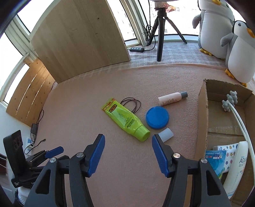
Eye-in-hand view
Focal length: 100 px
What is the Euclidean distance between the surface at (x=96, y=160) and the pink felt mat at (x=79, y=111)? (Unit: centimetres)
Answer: 27.7 cm
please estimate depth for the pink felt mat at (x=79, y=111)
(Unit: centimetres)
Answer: 31.5 cm
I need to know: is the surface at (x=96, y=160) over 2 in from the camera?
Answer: yes
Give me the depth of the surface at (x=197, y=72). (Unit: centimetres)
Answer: 22.1 cm
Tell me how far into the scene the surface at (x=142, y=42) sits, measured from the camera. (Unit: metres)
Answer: 0.351 m
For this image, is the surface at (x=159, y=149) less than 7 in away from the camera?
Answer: yes
